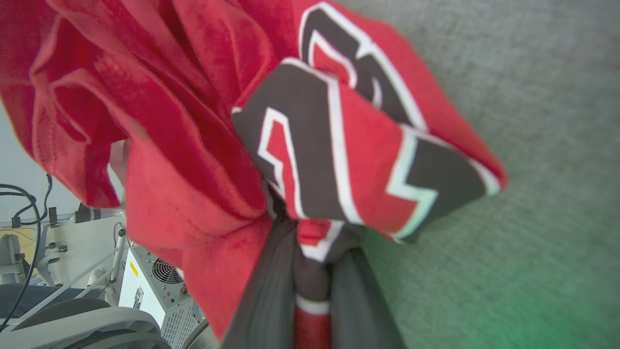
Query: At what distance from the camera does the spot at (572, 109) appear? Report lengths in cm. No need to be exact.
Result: 5 cm or so.
